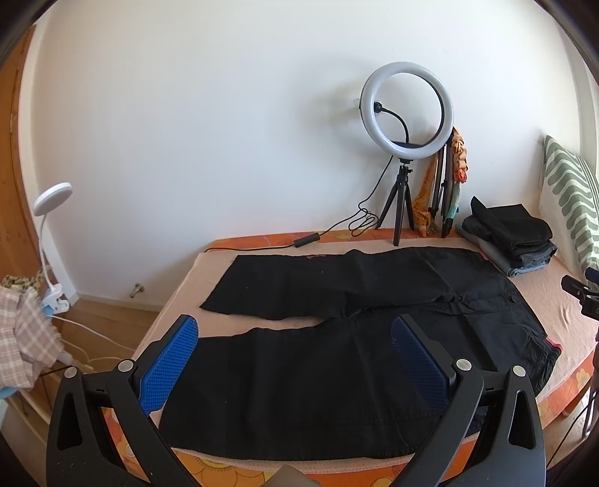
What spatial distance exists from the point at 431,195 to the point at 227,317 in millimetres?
624

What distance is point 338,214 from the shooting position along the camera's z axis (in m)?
0.655

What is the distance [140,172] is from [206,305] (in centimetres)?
53.5

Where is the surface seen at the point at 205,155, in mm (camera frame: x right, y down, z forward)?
(-260, -268, 589)

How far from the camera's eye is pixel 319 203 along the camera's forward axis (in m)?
0.644

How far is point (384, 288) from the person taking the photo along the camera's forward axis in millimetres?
380

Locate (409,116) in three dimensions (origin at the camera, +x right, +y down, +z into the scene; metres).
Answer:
(0.307, -0.360, 0.495)

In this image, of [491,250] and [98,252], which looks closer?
[491,250]

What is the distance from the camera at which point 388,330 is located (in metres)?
0.325

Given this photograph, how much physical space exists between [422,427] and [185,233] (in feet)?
2.609

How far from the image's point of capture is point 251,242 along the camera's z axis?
2.192 feet

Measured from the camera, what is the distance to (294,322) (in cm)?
37.5

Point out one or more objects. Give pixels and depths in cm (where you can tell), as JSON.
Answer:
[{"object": "white clip lamp", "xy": [53, 200]}, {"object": "pants", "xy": [337, 337], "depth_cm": 33.1}]

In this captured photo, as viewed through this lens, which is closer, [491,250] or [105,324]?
[491,250]

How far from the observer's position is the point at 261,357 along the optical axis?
1.012ft

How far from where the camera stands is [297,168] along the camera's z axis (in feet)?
1.958

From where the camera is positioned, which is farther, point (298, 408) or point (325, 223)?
point (325, 223)

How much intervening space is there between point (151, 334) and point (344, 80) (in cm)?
72.9
